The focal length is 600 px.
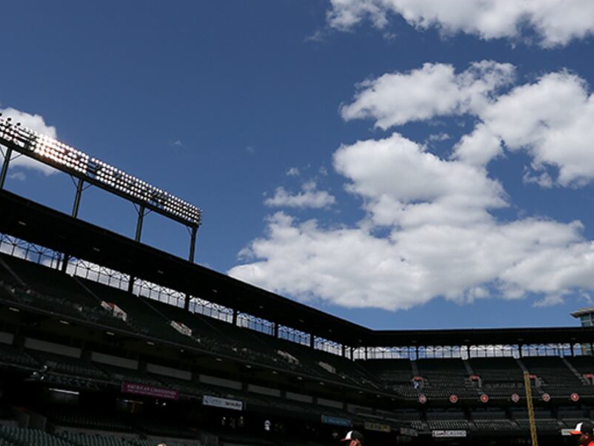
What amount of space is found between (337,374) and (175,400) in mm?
24041

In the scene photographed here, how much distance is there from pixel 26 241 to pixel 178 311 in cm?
1479

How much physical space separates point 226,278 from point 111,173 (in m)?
13.6

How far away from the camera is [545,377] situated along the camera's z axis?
71.9 meters

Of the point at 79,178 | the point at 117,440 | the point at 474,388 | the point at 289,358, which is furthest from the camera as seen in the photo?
the point at 474,388

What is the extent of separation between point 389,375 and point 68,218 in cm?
4624

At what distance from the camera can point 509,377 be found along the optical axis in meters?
72.0

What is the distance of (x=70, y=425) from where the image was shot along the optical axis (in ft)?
126

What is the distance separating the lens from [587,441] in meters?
8.07

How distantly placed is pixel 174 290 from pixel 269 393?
13.5 metres

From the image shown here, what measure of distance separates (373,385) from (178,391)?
97.0 ft

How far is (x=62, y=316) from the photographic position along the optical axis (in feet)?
129

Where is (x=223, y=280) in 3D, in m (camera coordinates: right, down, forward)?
(-6.79, 5.36, 54.63)

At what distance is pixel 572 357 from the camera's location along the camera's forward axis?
76505mm

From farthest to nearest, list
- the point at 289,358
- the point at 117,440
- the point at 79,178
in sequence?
the point at 289,358 → the point at 79,178 → the point at 117,440

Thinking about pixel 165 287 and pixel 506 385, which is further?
pixel 506 385

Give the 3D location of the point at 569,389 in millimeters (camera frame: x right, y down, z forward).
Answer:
(31820, 19592, 68589)

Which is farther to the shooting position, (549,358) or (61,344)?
(549,358)

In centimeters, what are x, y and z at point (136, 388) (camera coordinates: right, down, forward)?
(-1101, 1145, 4039)

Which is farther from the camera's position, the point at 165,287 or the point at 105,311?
the point at 165,287

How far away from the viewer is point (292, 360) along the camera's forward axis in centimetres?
5881

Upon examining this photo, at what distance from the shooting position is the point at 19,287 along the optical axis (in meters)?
40.3

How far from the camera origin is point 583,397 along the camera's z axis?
6699 centimetres
